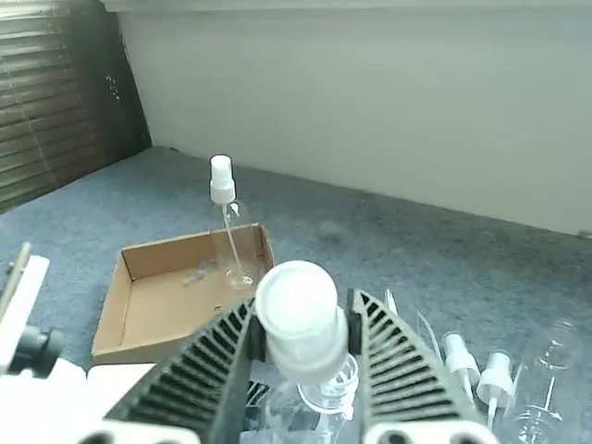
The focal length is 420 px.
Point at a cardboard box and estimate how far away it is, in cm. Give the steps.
Pixel: (153, 310)
Edges: (104, 305), (230, 291)
Size in pixels = sqrt((230 - 104)^2 + (305 - 291)^2) = 127 px
Actual size ≈ 11.7 cm
Depth = focal length * actual size / size in pixels = 420 * 11.7 / 127 = 38.7 cm
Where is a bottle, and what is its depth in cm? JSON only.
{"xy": [235, 247], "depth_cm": 41.1}
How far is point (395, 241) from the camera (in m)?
0.48
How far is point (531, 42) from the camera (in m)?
0.39
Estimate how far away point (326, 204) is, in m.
0.57
